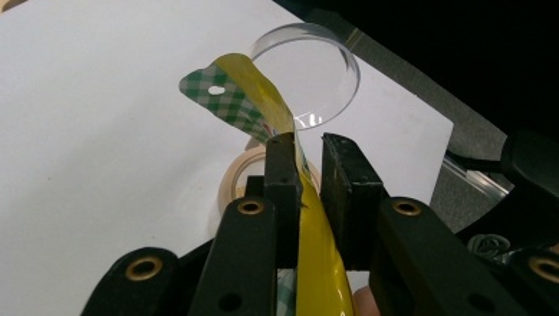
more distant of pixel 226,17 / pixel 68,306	Pixel 226,17
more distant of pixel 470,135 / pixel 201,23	Pixel 470,135
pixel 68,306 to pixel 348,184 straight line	10.1 in
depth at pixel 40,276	9.3 in
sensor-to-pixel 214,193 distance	12.0 in
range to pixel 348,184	3.1 in
